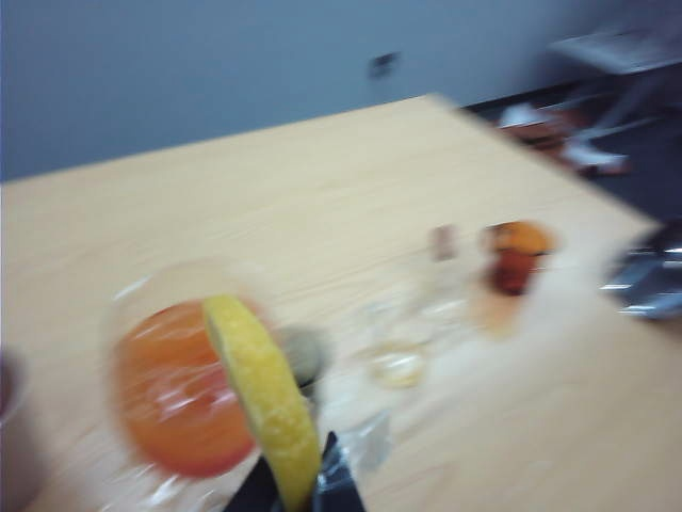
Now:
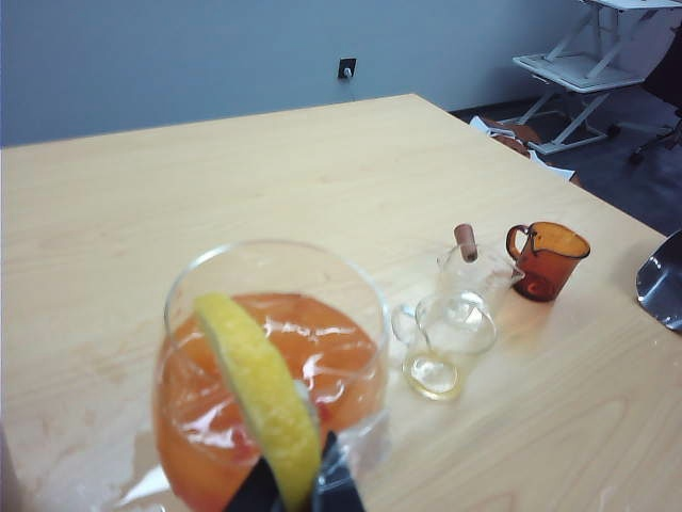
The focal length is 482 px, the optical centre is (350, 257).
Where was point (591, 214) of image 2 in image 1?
[582, 210]
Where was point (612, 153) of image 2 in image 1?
[663, 134]
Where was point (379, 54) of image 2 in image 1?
[411, 51]
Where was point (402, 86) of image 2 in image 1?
[436, 80]
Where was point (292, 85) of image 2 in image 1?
[325, 88]
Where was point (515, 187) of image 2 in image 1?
[507, 186]
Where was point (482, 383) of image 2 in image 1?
[440, 370]
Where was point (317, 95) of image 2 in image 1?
[349, 95]
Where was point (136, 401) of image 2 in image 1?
hidden
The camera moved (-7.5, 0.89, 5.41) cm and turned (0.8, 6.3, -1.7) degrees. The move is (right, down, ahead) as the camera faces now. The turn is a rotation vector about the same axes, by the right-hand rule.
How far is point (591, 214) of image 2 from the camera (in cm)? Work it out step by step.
Same point in image 1: (582, 210)
Lens distortion: small
Corrected for the turn = (582, 210) rotated by (-0.8, -6.3, 1.7) degrees = (521, 225)
Disparity in x = 521 − 591 = -70 px
Pixels from centre = 521 − 350 = 171 px
Depth = (focal length × move right − pixels from centre × move ahead) ÷ disparity = (482 × (-7.5) − 171 × 5.41) ÷ (-70) = (-3615 − 925.11) ÷ (-70) = -4540.11 ÷ (-70) = 64.9 cm
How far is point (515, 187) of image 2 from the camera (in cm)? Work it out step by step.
Same point in image 1: (507, 186)
Lens distortion: small
Corrected for the turn = (507, 186) rotated by (-0.8, -6.3, 1.7) degrees = (452, 199)
Disparity in x = 452 − 515 = -63 px
Pixels from centre = 452 − 350 = 102 px
Depth = (focal length × move right − pixels from centre × move ahead) ÷ disparity = (482 × (-7.5) − 102 × 5.41) ÷ (-63) = (-3615 − 551.82) ÷ (-63) = -4166.82 ÷ (-63) = 66.1 cm
